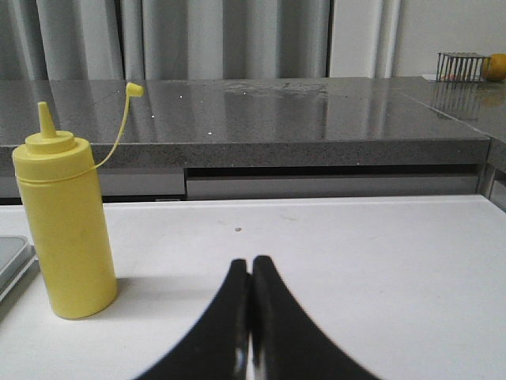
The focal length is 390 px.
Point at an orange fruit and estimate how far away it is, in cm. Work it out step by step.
Pixel: (494, 65)
Opposite edges: (493, 55), (493, 81)
Apparent span = 81 - 55 = 26 px
Real span ≈ 6.5 cm
Depth = focal length × real span / apparent span = 390 × 6.5 / 26 = 97.5 cm
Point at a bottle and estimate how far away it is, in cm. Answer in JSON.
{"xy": [57, 178], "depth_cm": 31.4}
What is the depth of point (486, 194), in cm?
60.1
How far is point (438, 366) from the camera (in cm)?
32.0
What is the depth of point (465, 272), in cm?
43.3
